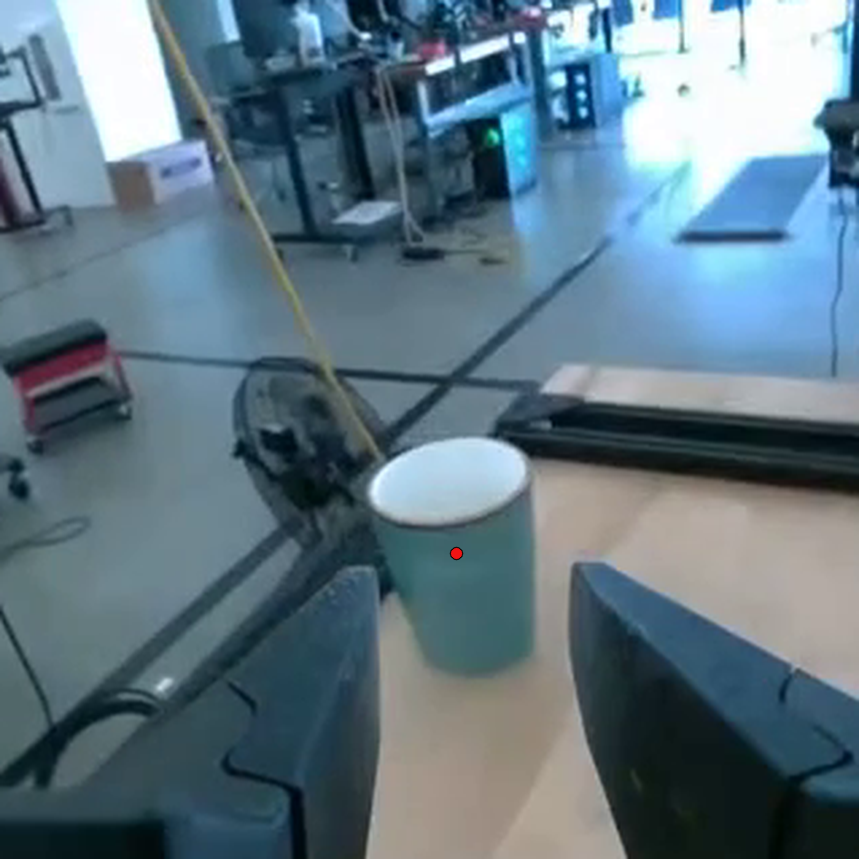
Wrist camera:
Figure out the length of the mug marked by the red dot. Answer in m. Around 0.137m.
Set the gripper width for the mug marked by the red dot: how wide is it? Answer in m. Around 0.082m.
